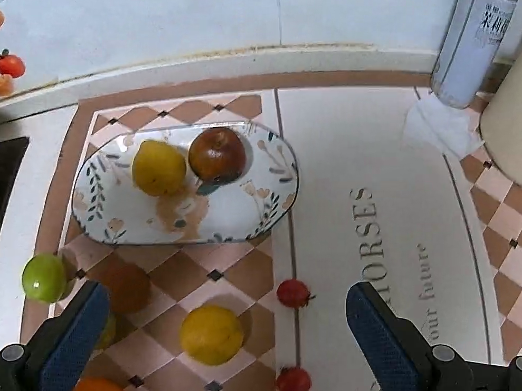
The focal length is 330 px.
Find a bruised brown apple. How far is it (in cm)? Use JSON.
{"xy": [218, 153], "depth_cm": 34.3}
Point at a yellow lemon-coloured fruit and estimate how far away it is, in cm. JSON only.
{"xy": [212, 333], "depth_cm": 26.5}
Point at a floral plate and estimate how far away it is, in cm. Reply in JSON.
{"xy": [112, 212], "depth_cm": 38.8}
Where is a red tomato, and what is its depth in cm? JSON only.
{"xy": [294, 381], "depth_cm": 25.8}
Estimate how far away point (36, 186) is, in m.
0.44
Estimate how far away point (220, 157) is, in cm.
34.3
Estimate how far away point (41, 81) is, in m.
0.48
